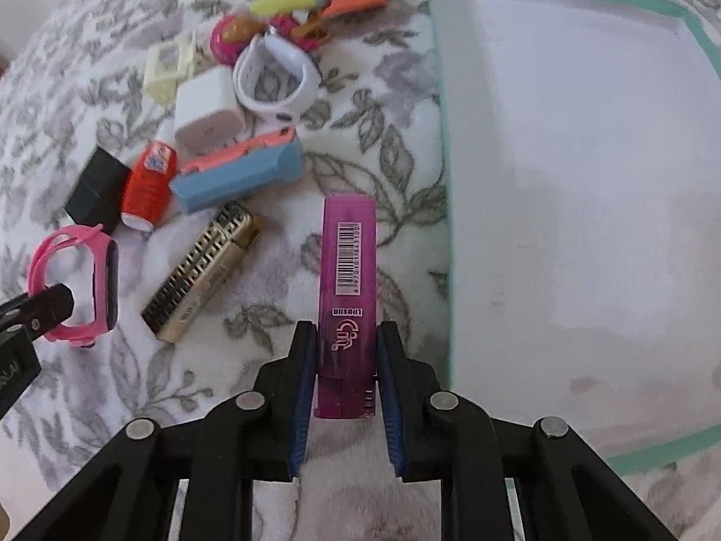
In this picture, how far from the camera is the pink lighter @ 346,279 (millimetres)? 124 millimetres, roughly.
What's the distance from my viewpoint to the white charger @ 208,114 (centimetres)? That's 18.9 centimetres.
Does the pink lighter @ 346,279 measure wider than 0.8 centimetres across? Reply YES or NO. YES
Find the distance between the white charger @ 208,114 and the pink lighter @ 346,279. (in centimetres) Estimated: 13.2 centimetres.
